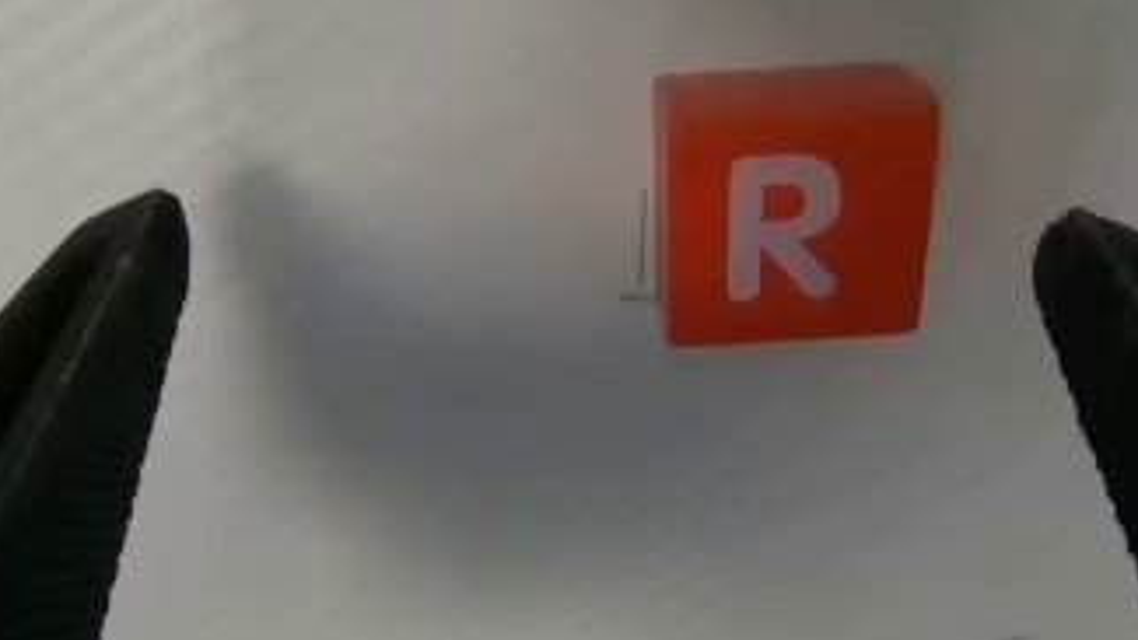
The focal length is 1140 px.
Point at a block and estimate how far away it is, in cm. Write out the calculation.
Location: (796, 148)
Opposite edges: (656, 204), (929, 204)
Apparent size = 929 − 656 = 273 px
Actual size ≈ 3.0 cm
Distance from the camera = focal length × actual size ÷ apparent size = 1140 × 3.0 ÷ 273 = 12.5 cm
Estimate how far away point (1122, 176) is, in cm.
13.9
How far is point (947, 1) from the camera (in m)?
0.13
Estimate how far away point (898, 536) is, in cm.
16.3
